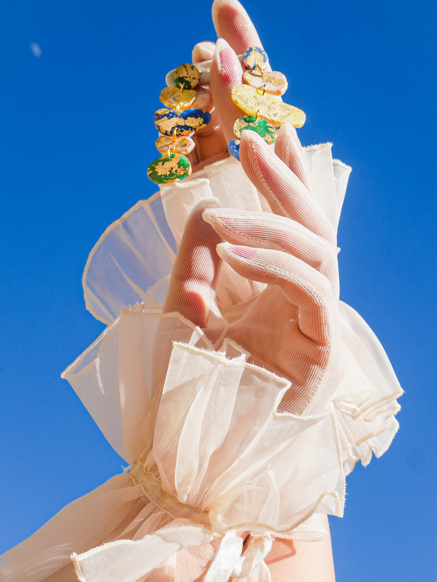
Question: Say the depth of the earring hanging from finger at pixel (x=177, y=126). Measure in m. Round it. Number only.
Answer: 0.42

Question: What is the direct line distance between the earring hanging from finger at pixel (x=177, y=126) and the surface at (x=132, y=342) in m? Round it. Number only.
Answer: 0.13

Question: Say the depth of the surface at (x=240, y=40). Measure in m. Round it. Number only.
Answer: 0.45

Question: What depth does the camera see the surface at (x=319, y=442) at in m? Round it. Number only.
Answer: 0.34

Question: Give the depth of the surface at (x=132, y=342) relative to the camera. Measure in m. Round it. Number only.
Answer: 0.35

